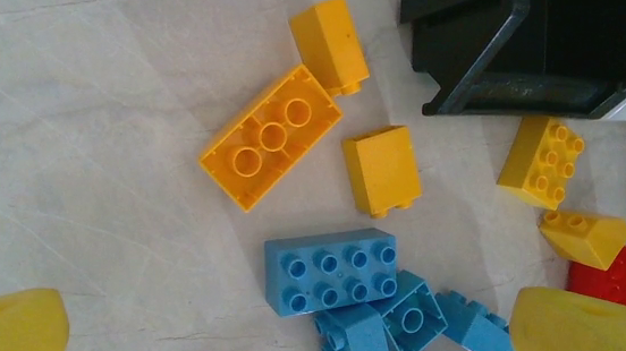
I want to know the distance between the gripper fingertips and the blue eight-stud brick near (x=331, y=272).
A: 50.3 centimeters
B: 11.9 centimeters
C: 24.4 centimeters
B

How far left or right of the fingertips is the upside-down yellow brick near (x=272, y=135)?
Left: 0.6 centimeters.

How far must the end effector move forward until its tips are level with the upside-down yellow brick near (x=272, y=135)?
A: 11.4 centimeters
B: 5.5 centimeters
A

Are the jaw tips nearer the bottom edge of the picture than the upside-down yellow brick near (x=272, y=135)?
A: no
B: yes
B

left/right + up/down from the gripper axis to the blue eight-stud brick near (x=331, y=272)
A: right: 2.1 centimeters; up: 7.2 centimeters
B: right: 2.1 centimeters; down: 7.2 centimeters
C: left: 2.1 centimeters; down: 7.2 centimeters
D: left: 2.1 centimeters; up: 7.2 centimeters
B

